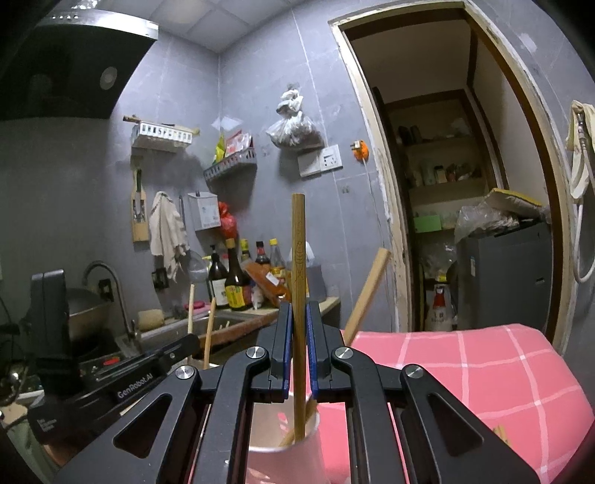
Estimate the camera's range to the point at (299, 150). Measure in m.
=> Approx. 0.828 meters.
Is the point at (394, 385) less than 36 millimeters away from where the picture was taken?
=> Nope.
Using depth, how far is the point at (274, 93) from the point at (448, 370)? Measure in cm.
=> Approx. 113.5 centimeters.
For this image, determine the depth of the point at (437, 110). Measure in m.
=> Approx. 1.481 meters.
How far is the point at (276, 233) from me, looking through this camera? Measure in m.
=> Approx. 0.938 meters.
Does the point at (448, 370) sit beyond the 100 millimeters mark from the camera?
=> Yep.
